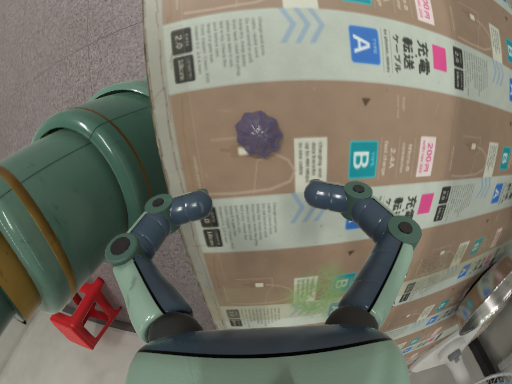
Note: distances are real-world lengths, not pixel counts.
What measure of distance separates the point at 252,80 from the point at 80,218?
188 millimetres

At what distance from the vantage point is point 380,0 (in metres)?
0.074

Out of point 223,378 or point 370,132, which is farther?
point 370,132

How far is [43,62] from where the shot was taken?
612 mm

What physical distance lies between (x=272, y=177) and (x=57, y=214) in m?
0.179

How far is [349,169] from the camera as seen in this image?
0.116 m

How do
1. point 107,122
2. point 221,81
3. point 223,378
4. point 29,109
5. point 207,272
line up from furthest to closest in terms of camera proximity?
point 29,109 → point 107,122 → point 207,272 → point 221,81 → point 223,378

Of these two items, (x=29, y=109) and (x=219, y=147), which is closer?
(x=219, y=147)

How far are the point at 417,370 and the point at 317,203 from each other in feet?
1.941

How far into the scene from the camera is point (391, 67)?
9.1cm

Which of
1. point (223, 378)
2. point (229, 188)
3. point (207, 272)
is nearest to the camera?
point (223, 378)

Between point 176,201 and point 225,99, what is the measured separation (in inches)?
2.26

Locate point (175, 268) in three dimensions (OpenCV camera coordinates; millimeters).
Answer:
(-446, 424, 1114)

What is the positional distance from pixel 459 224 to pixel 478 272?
143 millimetres

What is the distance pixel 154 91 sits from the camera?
99 millimetres

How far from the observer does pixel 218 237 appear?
13.6cm

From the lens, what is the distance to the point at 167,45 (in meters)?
0.089

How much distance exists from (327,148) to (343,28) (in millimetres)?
66

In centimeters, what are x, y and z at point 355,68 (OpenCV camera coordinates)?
(5.1, -6.4, 9.3)

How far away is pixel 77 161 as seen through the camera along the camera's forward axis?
0.170 m

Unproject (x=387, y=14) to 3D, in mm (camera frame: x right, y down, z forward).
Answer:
(72, -98, 77)

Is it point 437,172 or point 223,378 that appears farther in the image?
point 437,172

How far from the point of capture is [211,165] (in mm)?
116
